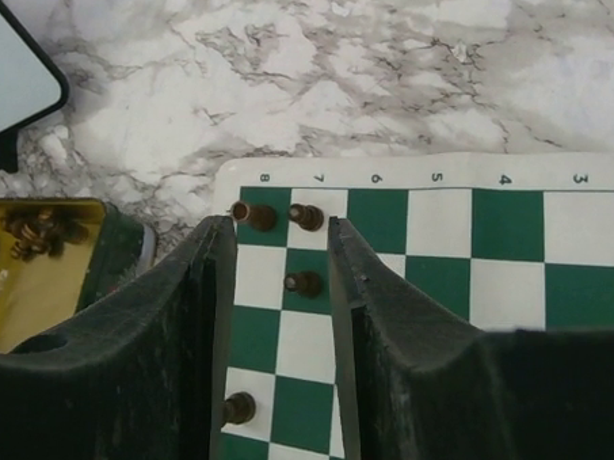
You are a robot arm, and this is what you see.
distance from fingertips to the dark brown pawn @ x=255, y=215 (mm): 212
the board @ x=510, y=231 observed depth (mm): 309
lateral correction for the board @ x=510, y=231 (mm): right: 116
